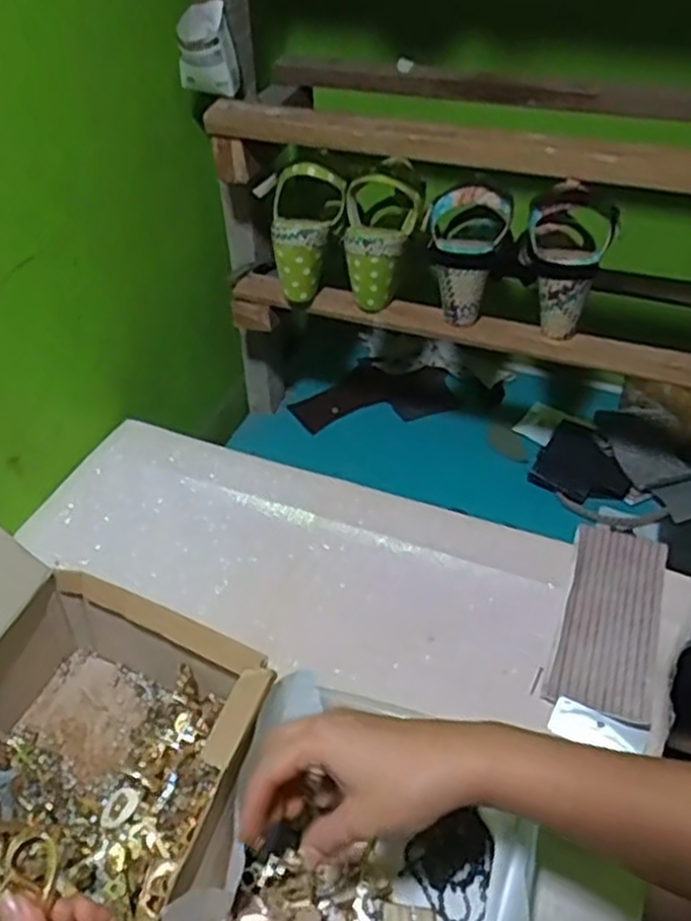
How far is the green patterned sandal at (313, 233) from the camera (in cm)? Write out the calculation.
Edge pixels: (317, 162), (289, 304)
Actual span: about 15.5 cm
Apparent span = sqrt((317 - 289)^2 + (304 - 162)^2) = 145 px
Focal length: about 770 px
Distance = focal length * actual span / apparent span = 770 * 15.5 / 145 = 82.3 cm
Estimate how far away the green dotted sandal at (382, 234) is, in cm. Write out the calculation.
Edge pixels: (402, 179), (357, 307)
Actual span: about 14.2 cm
Apparent span = sqrt((402 - 357)^2 + (307 - 179)^2) = 136 px
Distance = focal length * actual span / apparent span = 770 * 14.2 / 136 = 80.4 cm
